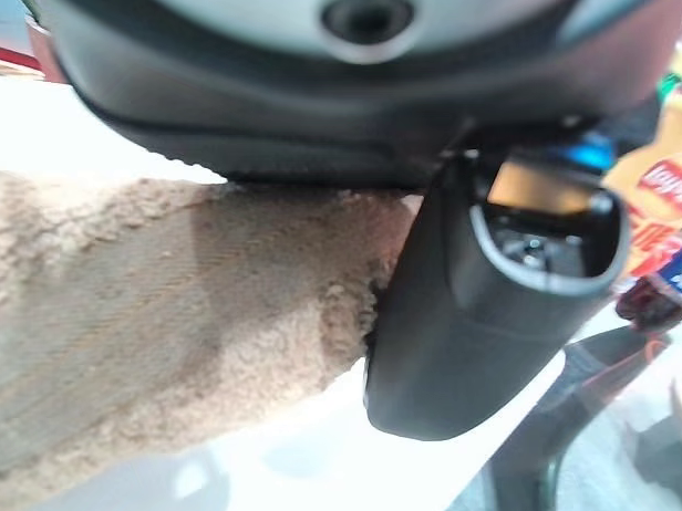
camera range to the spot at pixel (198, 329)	9.0 centimeters
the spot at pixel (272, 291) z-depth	8.9 centimeters
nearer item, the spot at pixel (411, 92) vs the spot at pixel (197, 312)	The spot at pixel (411, 92)
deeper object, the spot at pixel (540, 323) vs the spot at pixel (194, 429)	The spot at pixel (194, 429)
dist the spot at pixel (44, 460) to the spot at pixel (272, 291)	6.7 centimeters
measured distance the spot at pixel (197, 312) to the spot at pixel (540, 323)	8.2 centimeters
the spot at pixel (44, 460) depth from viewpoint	7.9 centimeters
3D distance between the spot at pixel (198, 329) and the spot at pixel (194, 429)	2.6 centimeters
